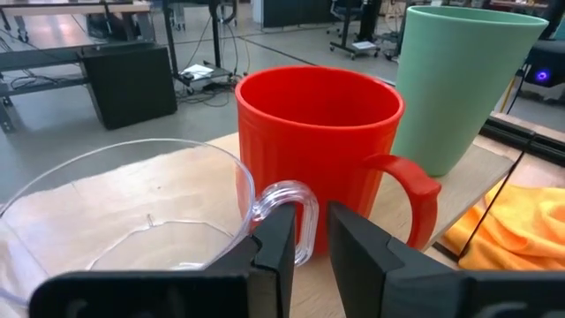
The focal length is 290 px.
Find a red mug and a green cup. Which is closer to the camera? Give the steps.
Red mug: at (318, 150), depth ≈ 12.2 cm
Green cup: at (459, 80), depth ≈ 19.4 cm
Compare the depths: 12.2 < 19.4
Answer: red mug
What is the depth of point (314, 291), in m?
0.148
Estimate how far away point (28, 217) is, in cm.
17.9
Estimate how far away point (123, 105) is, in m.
2.072
